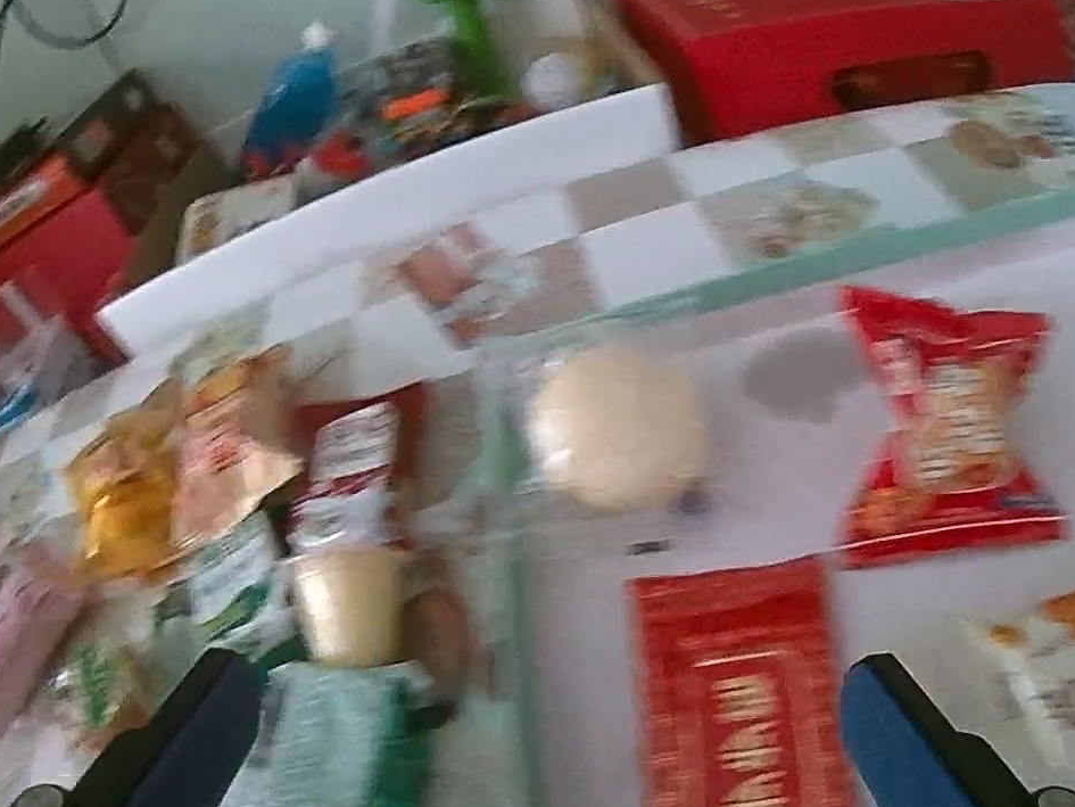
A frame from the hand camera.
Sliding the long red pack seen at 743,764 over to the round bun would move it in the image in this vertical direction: up.
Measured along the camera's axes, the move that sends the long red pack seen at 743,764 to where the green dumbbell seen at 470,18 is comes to 117 mm left, 464 mm up and 371 mm forward.
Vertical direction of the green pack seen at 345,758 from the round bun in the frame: down
